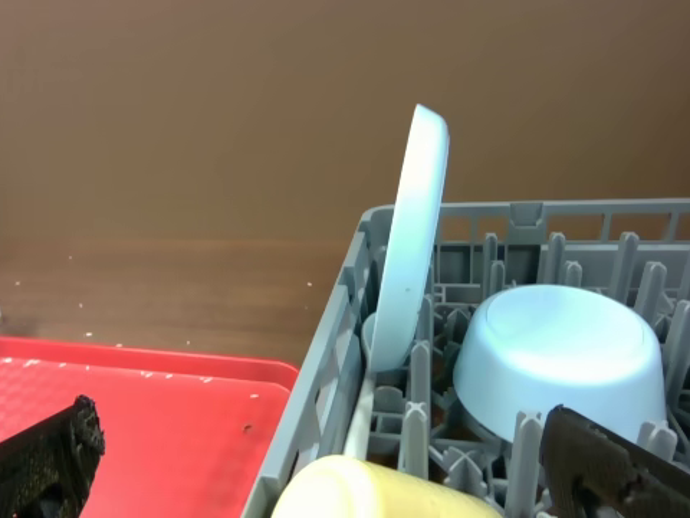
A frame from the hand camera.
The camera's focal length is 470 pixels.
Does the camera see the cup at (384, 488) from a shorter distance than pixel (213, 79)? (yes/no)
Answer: yes
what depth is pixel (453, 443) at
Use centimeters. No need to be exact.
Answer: 28
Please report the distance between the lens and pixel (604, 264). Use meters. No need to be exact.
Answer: 0.41
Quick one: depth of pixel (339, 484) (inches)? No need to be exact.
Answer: 6
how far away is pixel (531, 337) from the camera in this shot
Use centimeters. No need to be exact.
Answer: 26
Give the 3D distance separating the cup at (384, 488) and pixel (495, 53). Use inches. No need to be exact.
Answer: 20
